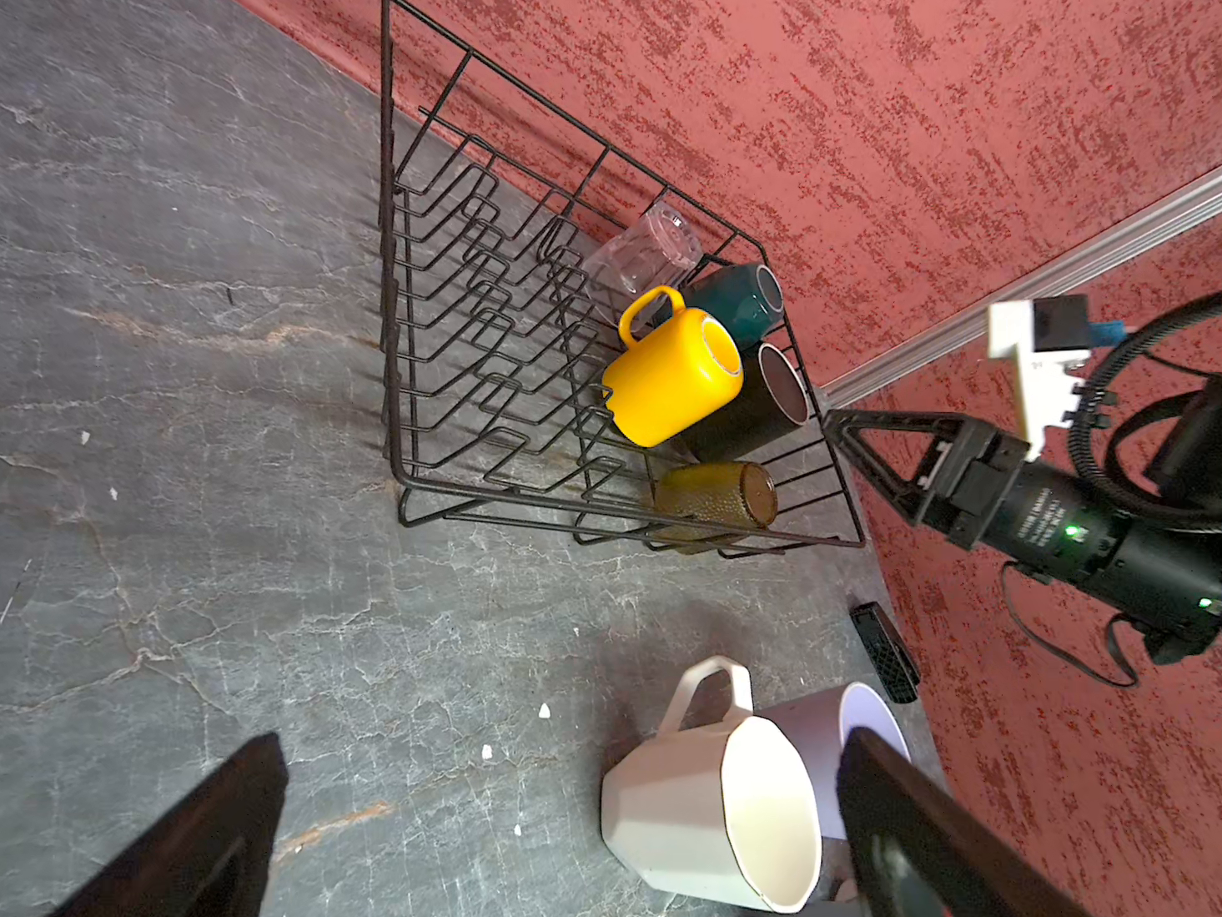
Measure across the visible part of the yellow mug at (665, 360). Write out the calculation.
Real span ≈ 10.4 cm
Opposite edges: (610, 394), (722, 326)
Apparent span = √((722 − 610)² + (394 − 326)²) = 131 px
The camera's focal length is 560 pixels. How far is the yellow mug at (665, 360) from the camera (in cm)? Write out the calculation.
Depth = focal length × real span / apparent span = 560 × 10.4 / 131 = 44.5 cm
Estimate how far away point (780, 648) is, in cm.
56.5
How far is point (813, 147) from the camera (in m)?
0.595
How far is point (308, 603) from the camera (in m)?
0.304
